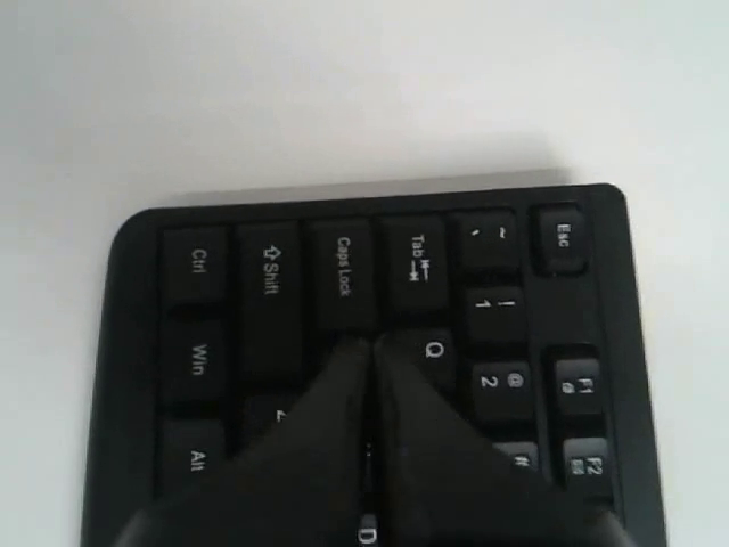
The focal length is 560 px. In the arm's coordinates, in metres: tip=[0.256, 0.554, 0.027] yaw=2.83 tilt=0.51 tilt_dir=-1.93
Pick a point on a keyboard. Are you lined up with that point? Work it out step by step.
Keyboard: pixel (229, 299)
Where the gripper would land: (362, 391)
Offset right in the picture ≈ -0.035 m
Offset up in the picture ≈ 0.023 m
Picture right, in the arm's axes = (cos(yaw), sin(yaw)) = (cos(2.83), sin(2.83)) = (-0.952, 0.307)
Picture up, in the arm's axes = (-sin(yaw), cos(yaw)) = (-0.307, -0.952)
Move = offset right × picture right + offset up × picture up = -0.035 × (-0.952, 0.307) + 0.023 × (-0.307, -0.952) = (0.026, -0.033) m
Goal = tip + move = (0.256, 0.554) + (0.026, -0.033) = (0.282, 0.521) m
Distance to move = √(0.026² + (-0.033)²) = 0.042 m
Lined up (within 0.02 m)? 0.042 ≥ 0.02, so no
